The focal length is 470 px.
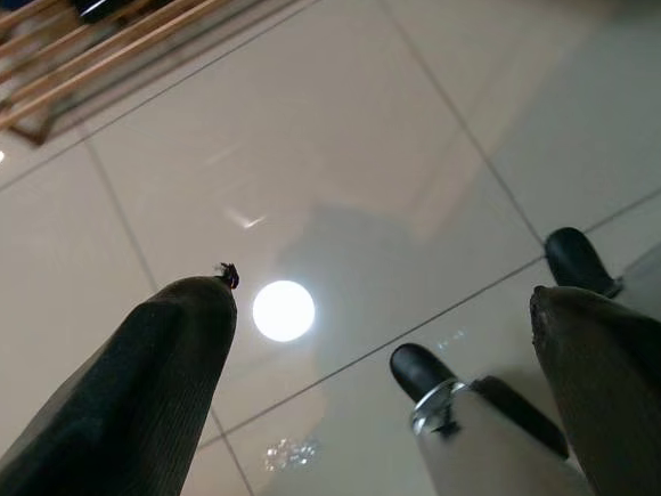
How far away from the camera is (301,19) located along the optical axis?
78.8cm

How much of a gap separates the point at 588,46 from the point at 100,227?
0.926 meters

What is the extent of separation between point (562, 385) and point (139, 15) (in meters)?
0.887

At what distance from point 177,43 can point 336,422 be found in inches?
26.59

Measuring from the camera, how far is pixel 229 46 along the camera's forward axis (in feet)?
2.595

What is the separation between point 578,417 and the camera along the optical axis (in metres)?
0.080

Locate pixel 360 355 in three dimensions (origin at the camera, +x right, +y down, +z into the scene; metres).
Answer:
(0.045, 0.160, 0.686)

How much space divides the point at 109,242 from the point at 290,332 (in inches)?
13.63

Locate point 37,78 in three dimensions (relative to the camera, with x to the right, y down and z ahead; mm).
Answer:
(-492, -285, 785)

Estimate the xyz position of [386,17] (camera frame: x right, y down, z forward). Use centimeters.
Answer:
(9.6, -39.3, 78.5)

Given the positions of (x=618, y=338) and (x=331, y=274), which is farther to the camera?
(x=331, y=274)

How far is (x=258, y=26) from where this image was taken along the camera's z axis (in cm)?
79.1

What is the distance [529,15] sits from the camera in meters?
0.825

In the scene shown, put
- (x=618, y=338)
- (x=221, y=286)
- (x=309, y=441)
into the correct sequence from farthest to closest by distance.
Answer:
1. (x=309, y=441)
2. (x=221, y=286)
3. (x=618, y=338)

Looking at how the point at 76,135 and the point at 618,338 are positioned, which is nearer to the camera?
the point at 618,338

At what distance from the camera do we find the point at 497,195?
705 mm

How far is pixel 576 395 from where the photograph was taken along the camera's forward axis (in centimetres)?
8.1

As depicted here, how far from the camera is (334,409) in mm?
678

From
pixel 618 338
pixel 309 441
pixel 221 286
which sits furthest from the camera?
pixel 309 441

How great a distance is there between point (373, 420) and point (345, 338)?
0.125 meters

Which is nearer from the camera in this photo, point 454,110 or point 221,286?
point 221,286

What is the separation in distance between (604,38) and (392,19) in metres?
0.409

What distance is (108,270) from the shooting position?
2.550 ft
